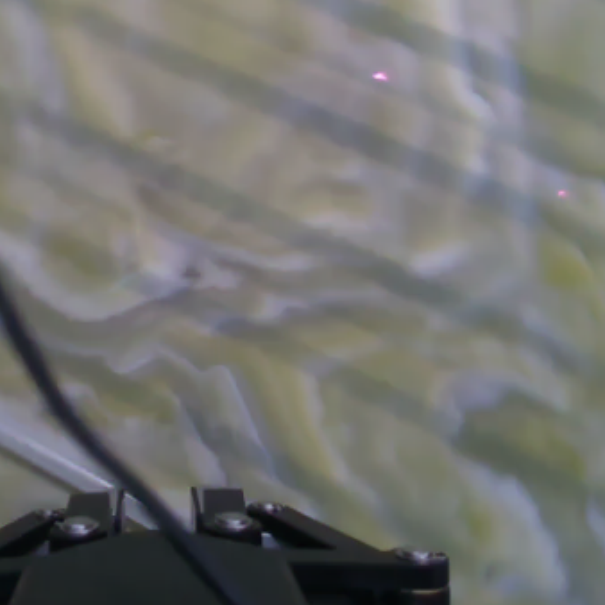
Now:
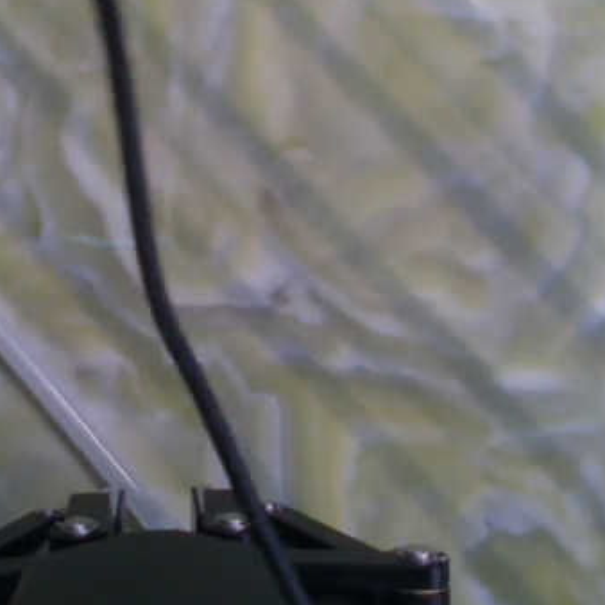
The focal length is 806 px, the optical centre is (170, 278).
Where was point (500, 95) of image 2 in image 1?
[309, 18]
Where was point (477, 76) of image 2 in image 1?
[282, 10]
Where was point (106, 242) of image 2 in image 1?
[21, 287]
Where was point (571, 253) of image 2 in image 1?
[427, 130]
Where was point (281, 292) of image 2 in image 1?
[192, 270]
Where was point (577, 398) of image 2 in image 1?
[490, 258]
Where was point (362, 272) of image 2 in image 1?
[253, 223]
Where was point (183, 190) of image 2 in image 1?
[67, 214]
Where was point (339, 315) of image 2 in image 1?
[249, 270]
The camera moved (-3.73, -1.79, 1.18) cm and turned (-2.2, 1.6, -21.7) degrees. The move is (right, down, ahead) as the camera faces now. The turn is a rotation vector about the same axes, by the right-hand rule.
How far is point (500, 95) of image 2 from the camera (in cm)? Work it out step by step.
Match in image 1: (309, 18)
Lens distortion: small
Without the rotation = (309, 18) rotated by (2.2, -1.6, 21.7) degrees = (380, 52)
Shift in x = 380 - 500 = -120 px
Pixels from centre = 380 - 170 = 210 px
Depth = (focal length * move right - pixels from centre * move ahead) / shift = (806 * (-3.73) - 210 * 1.18) / (-120) = (-3006.38 - 247.8) / (-120) = -3254.18 / (-120) = 27.1 cm
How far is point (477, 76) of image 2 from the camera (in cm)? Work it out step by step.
Match in image 1: (282, 10)
Lens distortion: small
Without the rotation = (282, 10) rotated by (2.2, -1.6, 21.7) degrees = (358, 34)
Shift in x = 358 - 477 = -119 px
Pixels from centre = 358 - 170 = 188 px
Depth = (focal length * move right - pixels from centre * move ahead) / shift = (806 * (-3.73) - 188 * 1.18) / (-119) = (-3006.38 - 221.84) / (-119) = -3228.22 / (-119) = 27.1 cm
